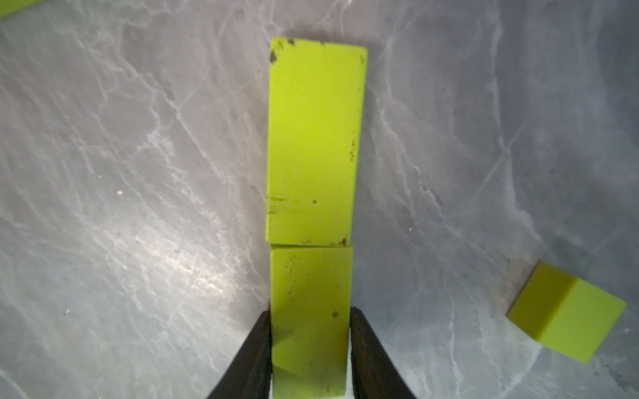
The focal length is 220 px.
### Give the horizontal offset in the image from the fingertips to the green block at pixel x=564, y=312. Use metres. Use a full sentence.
The left/right gap between the gripper fingers and the green block at pixel x=564, y=312 measures 0.104 m right.

